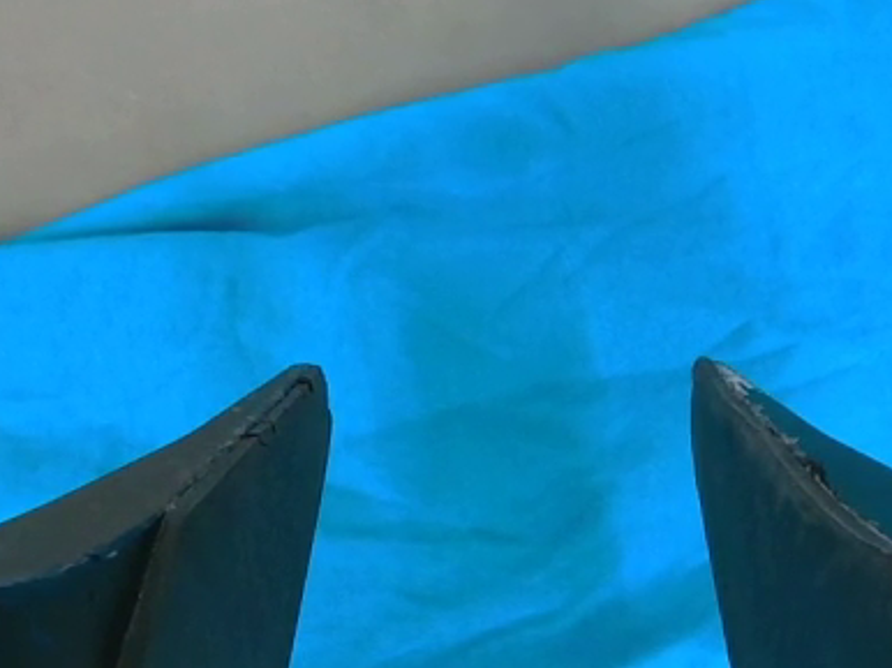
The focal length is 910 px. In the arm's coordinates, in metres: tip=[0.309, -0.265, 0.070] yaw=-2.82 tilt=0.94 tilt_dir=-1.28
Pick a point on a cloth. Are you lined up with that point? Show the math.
Cloth: at (807, 188)
Going straight down, the gripper lands at: (501, 376)
Gap right in the image ≈ 0.064 m
Gap up in the image ≈ 0.039 m
Image right, in the arm's axes = (cos(yaw), sin(yaw)) = (cos(-2.82), sin(-2.82)) = (-0.949, -0.316)
Image up, in the arm's axes = (-sin(yaw), cos(yaw)) = (0.316, -0.949)
Move = gap right × image right + gap up × image up = 0.064 × (-0.949, -0.316) + 0.039 × (0.316, -0.949) = (-0.048, -0.057) m
Target = tip + move = (0.309, -0.265) + (-0.048, -0.057) = (0.261, -0.322) m
Length of the move = √((-0.048)² + (-0.057)²) = 0.075 m
Lined up (within 0.02 m)? 0.075 ≥ 0.02, so no
